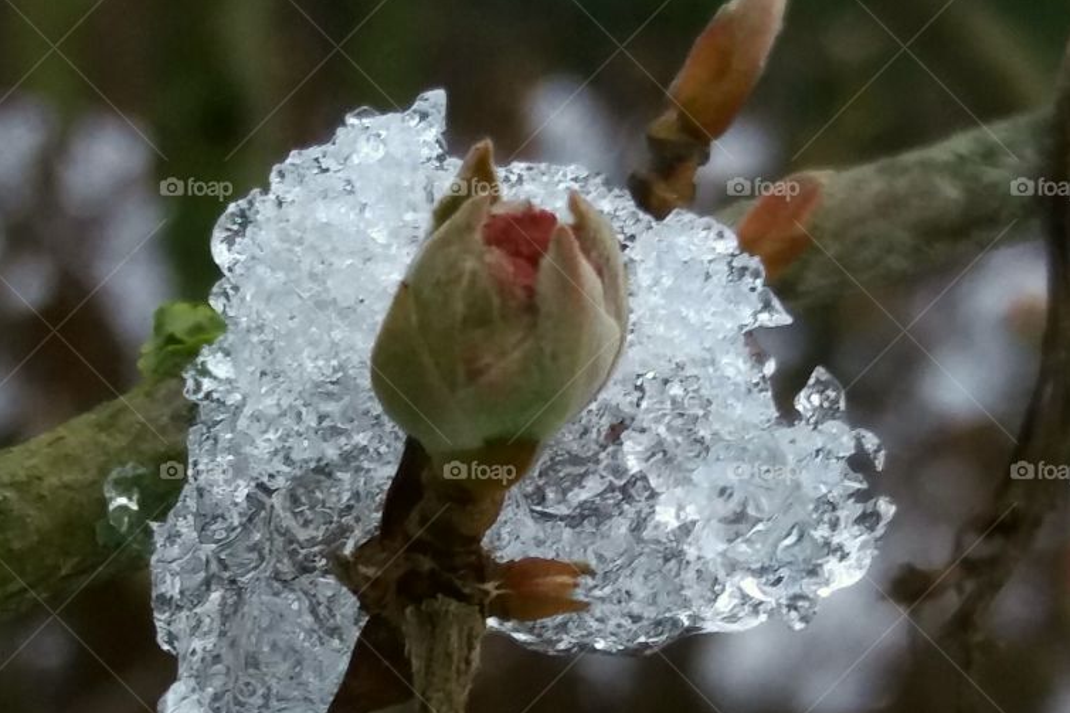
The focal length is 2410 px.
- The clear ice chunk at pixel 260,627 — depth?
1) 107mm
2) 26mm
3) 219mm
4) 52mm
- 1)
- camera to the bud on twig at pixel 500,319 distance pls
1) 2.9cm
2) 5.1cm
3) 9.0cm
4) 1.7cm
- 3)
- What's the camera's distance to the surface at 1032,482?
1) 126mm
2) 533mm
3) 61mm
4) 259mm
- 1)
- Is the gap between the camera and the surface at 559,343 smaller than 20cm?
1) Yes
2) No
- 1)
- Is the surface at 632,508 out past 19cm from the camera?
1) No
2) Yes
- 1)
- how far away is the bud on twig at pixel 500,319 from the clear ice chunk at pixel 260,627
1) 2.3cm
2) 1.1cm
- 1)
